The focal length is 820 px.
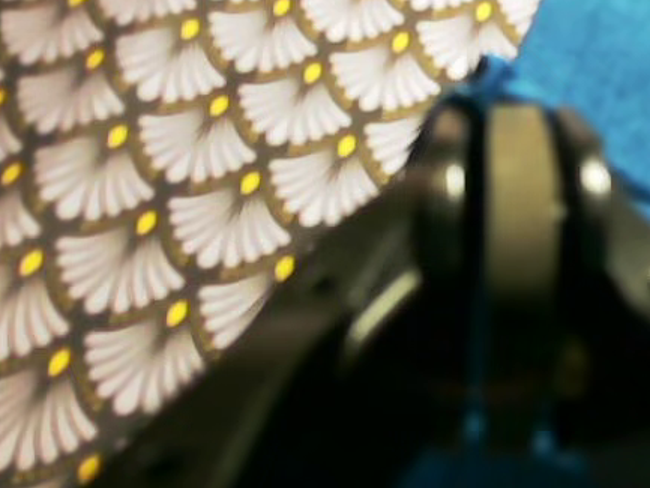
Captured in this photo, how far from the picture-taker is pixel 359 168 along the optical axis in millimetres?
233

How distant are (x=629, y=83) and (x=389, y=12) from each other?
7.8 centimetres

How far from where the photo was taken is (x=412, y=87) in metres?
0.24

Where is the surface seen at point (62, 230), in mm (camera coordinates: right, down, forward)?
(-66, -4, 232)

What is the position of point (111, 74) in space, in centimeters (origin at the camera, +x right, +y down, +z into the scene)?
(-6.0, -5.0, 25.3)

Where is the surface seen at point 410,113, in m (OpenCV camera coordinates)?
(0.026, -0.039, 0.239)

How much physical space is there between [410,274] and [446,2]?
186 millimetres

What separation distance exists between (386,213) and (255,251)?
13.0cm

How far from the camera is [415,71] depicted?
0.24 metres

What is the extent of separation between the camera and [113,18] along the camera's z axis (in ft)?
0.86

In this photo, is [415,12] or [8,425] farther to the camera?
[415,12]

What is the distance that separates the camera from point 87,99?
250mm

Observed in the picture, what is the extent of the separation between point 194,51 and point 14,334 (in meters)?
0.09

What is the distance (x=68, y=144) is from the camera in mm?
244

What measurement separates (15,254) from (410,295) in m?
0.17

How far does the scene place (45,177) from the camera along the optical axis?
23.9 centimetres

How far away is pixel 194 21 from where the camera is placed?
25.9 cm

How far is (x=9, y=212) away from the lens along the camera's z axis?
236 millimetres
